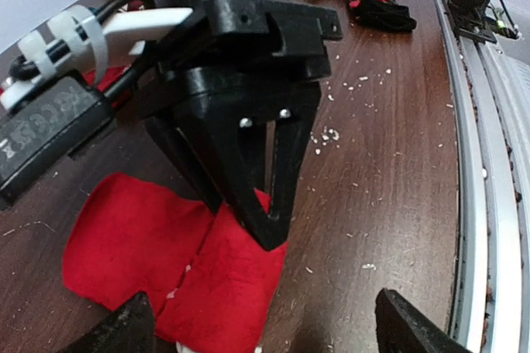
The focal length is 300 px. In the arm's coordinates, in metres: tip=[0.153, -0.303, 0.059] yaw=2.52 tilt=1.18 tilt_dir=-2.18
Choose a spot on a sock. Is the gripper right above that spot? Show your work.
Sock: pixel (373, 6)
Where the gripper would land: (268, 323)
Gap right in the image ≈ 0.135 m
Gap up in the image ≈ 0.328 m
Image right, in the arm's axes = (cos(yaw), sin(yaw)) = (cos(2.52), sin(2.52)) = (-0.813, 0.582)
Image up, in the arm's axes = (-sin(yaw), cos(yaw)) = (-0.582, -0.813)
Move = gap right × image right + gap up × image up = 0.135 × (-0.813, 0.582) + 0.328 × (-0.582, -0.813) = (-0.301, -0.188) m
Goal = tip + move = (0.153, -0.303) + (-0.301, -0.188) = (-0.148, -0.491) m
Distance to move = √((-0.301)² + (-0.188)²) = 0.355 m
Lined up (within 0.02 m)? 0.355 ≥ 0.02, so no
